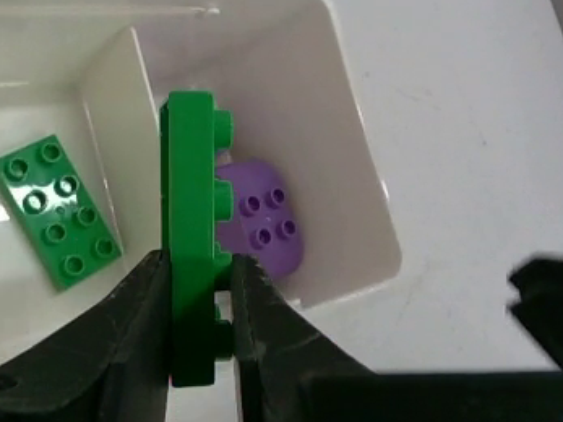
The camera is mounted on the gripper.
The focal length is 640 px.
The tray located at 351,116 is less than 8 inches from camera, true? True or false?
false

At what distance from the camera does the green brick located at 190,224 appear?
5.3 inches

I'd like the distance from the camera to the point at 279,65.
12.2 inches

